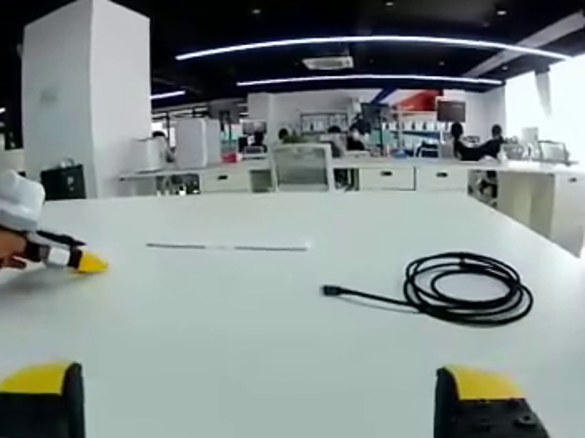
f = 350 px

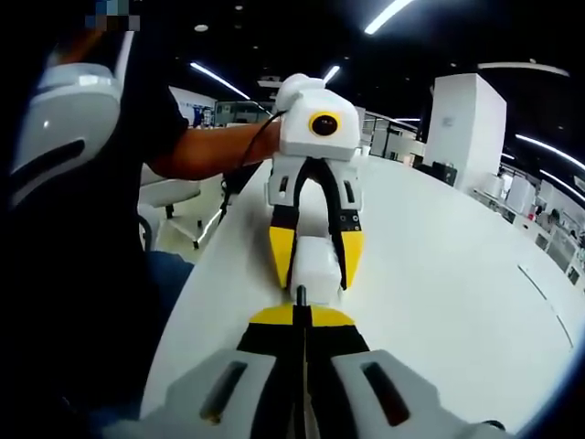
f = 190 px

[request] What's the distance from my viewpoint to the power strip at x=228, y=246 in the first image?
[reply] About 0.58 m.
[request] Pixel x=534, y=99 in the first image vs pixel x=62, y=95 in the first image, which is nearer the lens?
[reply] Pixel x=62, y=95 in the first image.
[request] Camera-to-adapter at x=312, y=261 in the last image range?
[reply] About 0.15 m.
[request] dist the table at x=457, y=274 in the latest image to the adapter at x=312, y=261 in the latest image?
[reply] About 0.22 m.
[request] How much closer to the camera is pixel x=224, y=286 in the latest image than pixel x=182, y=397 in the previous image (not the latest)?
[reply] 0.07 m.
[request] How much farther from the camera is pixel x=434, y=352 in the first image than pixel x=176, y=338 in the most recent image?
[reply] 0.16 m.
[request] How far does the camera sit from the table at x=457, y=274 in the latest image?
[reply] About 0.20 m.
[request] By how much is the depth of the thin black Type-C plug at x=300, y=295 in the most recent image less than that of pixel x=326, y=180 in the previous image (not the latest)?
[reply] 2.24 m.
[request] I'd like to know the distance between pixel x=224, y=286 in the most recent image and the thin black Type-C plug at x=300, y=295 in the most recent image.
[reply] About 0.07 m.
